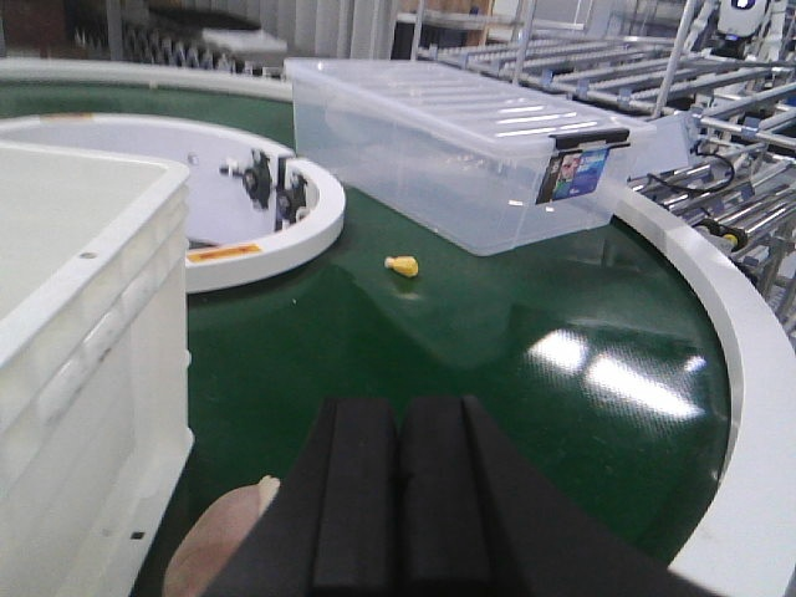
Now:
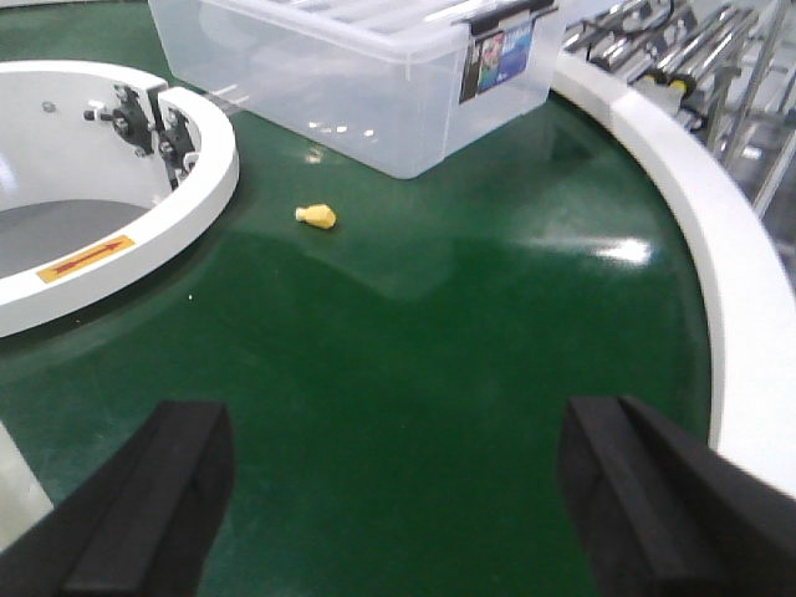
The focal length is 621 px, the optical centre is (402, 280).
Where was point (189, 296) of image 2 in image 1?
[293, 301]
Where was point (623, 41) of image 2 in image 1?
[684, 197]
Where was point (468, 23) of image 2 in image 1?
[554, 138]
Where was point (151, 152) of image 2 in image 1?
[265, 207]
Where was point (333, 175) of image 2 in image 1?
[419, 243]
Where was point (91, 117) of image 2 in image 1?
[225, 172]
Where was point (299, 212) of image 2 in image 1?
[388, 260]
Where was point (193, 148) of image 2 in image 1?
[305, 205]
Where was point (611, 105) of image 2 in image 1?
[666, 232]
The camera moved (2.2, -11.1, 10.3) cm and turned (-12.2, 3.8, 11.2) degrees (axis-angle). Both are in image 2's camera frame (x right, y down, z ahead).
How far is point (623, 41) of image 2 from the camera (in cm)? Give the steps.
Same point in image 1: (684, 197)
Lens distortion: small
With the camera's turn undone = (684, 197) rotated by (12.2, -3.8, -11.2) degrees = (616, 9)
Parallax in y = 9 - 41 = -32 px
Pixels from centre = 9 - 280 = -271 px
Depth = (focal length · move down - pixels from centre · move ahead) / parallax = (621 · (-11.1) - (-271) · 10.3) / (-32) = (-6893.1 - (-2791.3)) / (-32) = -4101.8 / (-32) = 128.2 cm
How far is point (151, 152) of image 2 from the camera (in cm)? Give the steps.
Same point in image 1: (265, 207)
Lens distortion: small
With the camera's turn undone = (265, 207) rotated by (12.2, -3.8, -11.2) degrees = (188, 100)
Parallax in y = 100 - 152 = -52 px
Pixels from centre = 100 - 280 = -180 px
Depth = (focal length · move down - pixels from centre · move ahead) / parallax = (621 · (-11.1) - (-180) · 10.3) / (-52) = (-6893.1 - (-1854)) / (-52) = -5039.1 / (-52) = 96.9 cm
